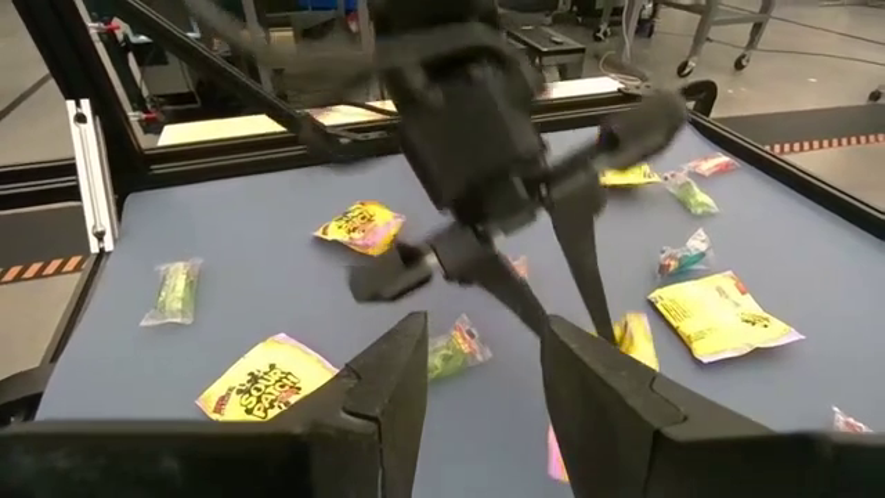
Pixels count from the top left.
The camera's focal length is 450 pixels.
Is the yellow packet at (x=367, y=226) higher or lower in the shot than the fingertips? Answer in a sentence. In the shot, the yellow packet at (x=367, y=226) appears higher than the fingertips.
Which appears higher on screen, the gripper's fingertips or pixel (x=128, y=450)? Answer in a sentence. In the frame, the gripper's fingertips appear higher than pixel (x=128, y=450).
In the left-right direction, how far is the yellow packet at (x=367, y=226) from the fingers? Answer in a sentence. The lateral move that lines the hand up with the yellow packet at (x=367, y=226) is 8.6 cm left.
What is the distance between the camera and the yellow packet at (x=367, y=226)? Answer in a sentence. The range from the camera to the yellow packet at (x=367, y=226) is 42.7 cm.
